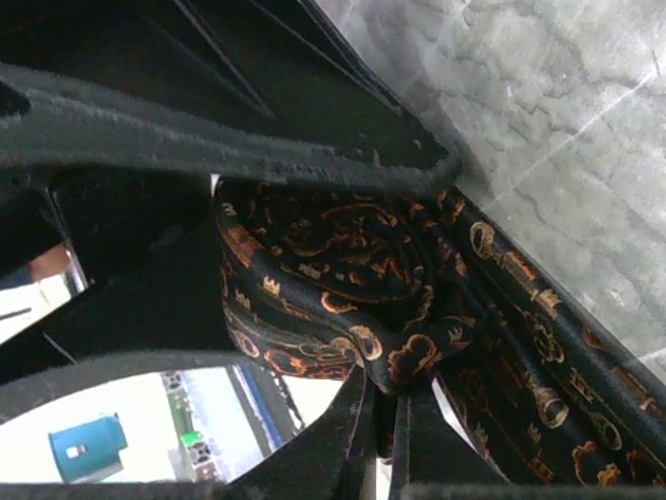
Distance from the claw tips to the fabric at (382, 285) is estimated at 3.0 centimeters.
